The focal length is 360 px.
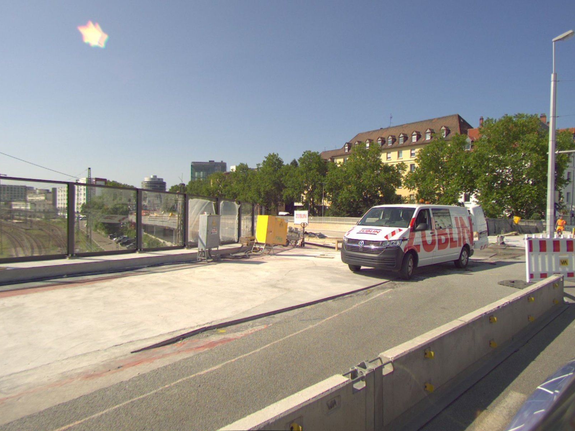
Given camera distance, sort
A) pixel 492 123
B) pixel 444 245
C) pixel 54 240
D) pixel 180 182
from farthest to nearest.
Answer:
pixel 492 123 → pixel 180 182 → pixel 444 245 → pixel 54 240

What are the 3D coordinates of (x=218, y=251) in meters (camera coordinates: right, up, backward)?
(-2.30, -1.18, -11.76)

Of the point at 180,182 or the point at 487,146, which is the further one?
the point at 487,146

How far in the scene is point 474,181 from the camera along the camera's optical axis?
6024cm

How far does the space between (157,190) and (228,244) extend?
4546mm

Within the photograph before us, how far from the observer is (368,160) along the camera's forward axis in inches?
2962

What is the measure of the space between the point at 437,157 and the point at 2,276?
60896mm

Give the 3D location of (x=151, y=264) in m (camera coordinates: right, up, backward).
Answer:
(-3.75, -1.31, -9.58)

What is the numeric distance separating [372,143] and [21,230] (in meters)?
73.7

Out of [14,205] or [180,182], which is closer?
[14,205]

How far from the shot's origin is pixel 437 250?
34.1 feet

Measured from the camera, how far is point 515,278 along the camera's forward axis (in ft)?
29.9

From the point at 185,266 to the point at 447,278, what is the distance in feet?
22.1

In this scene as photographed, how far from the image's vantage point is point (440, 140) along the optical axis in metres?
64.1

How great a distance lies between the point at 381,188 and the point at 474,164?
23634mm

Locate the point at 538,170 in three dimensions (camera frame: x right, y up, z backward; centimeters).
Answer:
(3287, 568, -4928)

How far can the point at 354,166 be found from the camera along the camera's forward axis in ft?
234

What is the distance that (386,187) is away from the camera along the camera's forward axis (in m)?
71.9

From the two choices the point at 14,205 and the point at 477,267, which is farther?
the point at 477,267

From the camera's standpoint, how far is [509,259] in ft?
44.1

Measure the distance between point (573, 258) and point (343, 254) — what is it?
32.5 feet

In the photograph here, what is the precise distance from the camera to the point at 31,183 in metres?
7.65

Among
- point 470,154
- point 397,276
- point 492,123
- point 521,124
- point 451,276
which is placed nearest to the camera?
point 451,276
